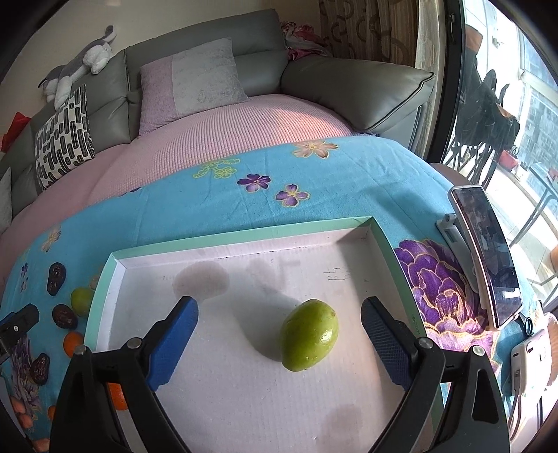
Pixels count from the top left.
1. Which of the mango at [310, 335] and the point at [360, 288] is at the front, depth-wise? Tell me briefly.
The nearer one is the mango at [310, 335].
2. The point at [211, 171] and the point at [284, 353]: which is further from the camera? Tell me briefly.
That would be the point at [211, 171].
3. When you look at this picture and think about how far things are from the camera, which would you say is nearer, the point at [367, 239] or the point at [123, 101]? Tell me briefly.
The point at [367, 239] is nearer the lens.
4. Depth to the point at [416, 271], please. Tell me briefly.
I'd estimate 17.8cm.
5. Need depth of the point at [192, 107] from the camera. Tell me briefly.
Looks like 57.7cm.
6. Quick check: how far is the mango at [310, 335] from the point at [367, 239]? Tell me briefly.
approx 12.3cm
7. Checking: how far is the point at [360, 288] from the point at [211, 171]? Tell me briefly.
Just about 28.6cm.
